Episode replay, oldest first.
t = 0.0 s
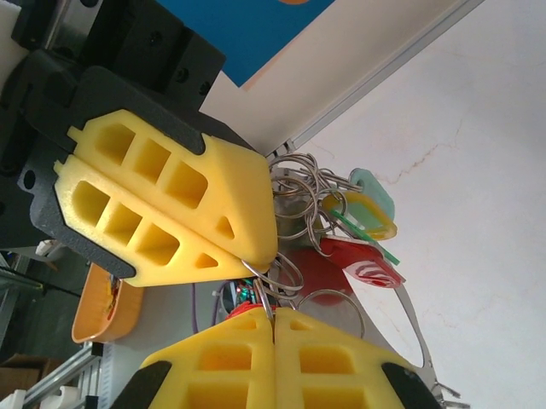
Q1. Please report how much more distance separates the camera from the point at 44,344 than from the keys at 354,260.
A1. 251.2 cm

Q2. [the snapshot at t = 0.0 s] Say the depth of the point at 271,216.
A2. 10.5 cm

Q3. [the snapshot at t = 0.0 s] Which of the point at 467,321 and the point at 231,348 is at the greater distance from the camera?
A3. the point at 467,321

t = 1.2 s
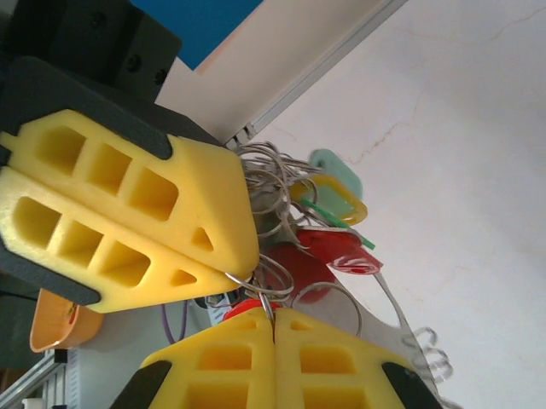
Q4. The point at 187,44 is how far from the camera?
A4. 57.9 cm

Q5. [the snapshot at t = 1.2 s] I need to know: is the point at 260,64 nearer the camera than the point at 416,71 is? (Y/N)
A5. N

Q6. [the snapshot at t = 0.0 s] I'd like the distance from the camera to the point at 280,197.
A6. 12.7 cm

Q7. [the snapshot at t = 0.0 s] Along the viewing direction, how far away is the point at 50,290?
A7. 308.8 cm

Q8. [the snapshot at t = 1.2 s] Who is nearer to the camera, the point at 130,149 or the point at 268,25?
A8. the point at 130,149

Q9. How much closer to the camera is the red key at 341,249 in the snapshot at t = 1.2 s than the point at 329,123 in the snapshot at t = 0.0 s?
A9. 51.7 cm

